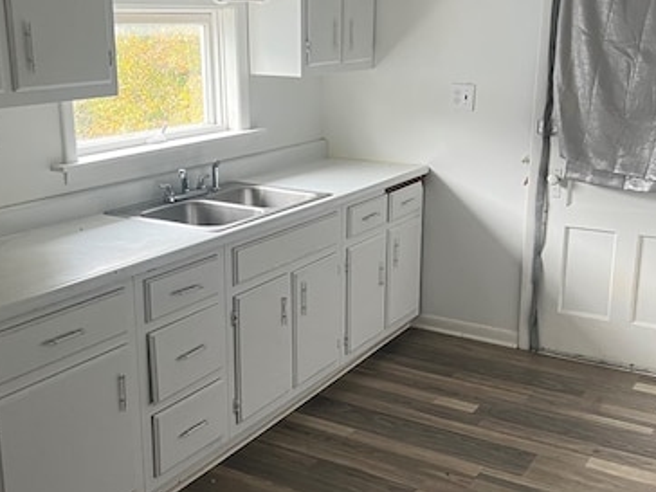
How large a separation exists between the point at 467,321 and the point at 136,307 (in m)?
2.25

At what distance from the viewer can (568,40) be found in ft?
12.6

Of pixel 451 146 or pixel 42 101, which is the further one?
pixel 451 146

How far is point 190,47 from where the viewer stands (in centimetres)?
376

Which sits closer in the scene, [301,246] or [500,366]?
[301,246]

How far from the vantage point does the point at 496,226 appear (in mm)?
4253

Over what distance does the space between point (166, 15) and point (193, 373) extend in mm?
1554

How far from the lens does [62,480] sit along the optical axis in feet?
8.07

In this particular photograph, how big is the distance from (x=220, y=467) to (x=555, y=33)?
7.93 feet

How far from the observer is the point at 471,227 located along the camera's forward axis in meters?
4.33

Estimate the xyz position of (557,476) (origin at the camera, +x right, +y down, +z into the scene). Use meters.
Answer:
(0.84, 0.85, 3.11)

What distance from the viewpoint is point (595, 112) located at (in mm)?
3836

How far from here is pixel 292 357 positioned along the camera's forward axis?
11.5ft

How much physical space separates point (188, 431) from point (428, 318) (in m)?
1.93

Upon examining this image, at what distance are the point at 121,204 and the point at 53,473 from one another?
1224 millimetres

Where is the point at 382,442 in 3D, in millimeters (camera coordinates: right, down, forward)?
(217, 776, 3349)

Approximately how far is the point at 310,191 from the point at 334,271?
361mm

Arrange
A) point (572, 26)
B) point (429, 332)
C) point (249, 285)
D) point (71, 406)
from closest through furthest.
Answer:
point (71, 406) < point (249, 285) < point (572, 26) < point (429, 332)

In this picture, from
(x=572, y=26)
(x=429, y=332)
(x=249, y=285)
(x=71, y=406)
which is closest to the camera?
(x=71, y=406)

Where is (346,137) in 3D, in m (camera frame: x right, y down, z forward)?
(0.10, -0.58, 4.54)

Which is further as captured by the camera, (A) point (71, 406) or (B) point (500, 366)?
(B) point (500, 366)

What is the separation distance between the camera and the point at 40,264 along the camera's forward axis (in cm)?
256

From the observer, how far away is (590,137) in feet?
12.7
